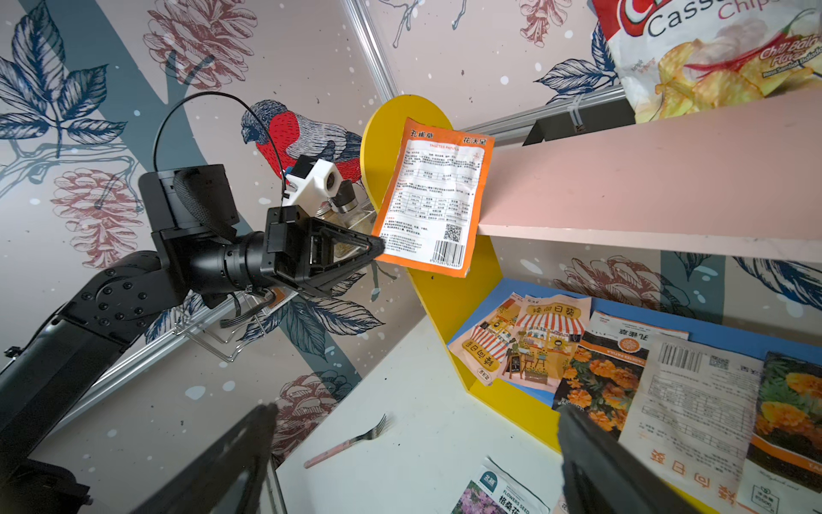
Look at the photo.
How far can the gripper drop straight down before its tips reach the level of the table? about 0.447 m
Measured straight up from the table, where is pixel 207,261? about 0.487 m
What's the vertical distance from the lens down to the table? about 0.528 m
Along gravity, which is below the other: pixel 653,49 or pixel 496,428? pixel 496,428
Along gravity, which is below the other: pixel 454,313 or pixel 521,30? pixel 454,313
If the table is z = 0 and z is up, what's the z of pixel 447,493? about 0.000 m
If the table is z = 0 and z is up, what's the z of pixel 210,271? about 0.479 m
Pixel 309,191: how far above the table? about 0.494 m
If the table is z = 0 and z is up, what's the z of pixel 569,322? about 0.143 m
